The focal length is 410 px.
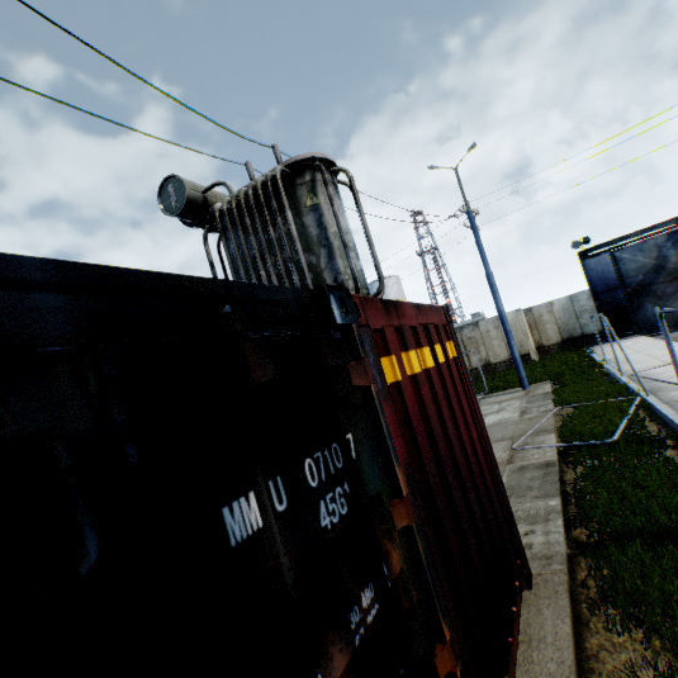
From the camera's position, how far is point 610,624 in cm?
342

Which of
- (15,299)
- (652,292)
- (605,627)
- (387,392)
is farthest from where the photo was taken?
(652,292)

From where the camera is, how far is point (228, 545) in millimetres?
1062

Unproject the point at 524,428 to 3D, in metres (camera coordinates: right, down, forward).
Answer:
(4.81, 2.33, 10.25)

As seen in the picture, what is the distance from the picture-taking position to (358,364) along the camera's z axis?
200 centimetres

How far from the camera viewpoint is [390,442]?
1979 millimetres

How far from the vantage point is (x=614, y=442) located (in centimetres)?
742

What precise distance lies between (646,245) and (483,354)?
11708mm

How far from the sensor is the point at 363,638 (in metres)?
1.43

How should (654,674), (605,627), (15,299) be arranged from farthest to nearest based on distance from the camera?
(605,627) > (654,674) > (15,299)

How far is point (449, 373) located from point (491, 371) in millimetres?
23602

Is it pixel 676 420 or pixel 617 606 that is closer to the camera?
pixel 617 606

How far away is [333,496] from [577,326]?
1152 inches

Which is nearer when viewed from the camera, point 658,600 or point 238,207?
point 658,600

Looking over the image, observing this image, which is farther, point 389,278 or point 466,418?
point 389,278

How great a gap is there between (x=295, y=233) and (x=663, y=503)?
6233mm

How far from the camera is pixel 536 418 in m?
10.9

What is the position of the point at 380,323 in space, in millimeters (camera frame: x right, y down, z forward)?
(269, -93, 2537)

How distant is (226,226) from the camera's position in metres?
8.10

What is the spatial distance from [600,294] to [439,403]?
90.9ft

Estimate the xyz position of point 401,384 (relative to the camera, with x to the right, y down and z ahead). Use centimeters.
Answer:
(40, 29, 253)

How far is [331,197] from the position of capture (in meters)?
6.92

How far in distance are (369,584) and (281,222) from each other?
6.15 meters
